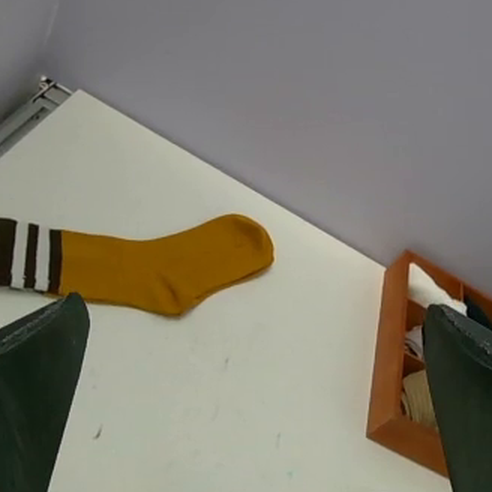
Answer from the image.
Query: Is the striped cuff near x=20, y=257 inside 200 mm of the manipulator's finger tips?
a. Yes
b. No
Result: b
